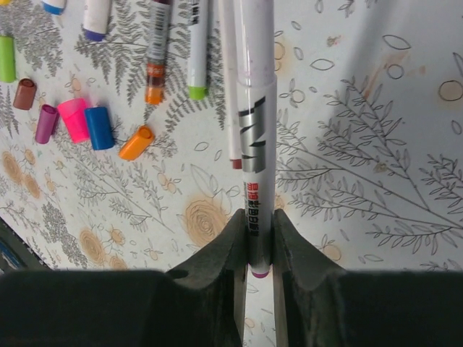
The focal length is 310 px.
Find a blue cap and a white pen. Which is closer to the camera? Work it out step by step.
Blue cap: pixel (95, 115), depth ≈ 22.5 cm
White pen: pixel (257, 81), depth ≈ 8.0 cm
Comparison: 8.0 < 22.5
Closer: white pen
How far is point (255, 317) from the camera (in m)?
0.222
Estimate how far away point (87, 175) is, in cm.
27.7
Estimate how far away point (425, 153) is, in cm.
13.2
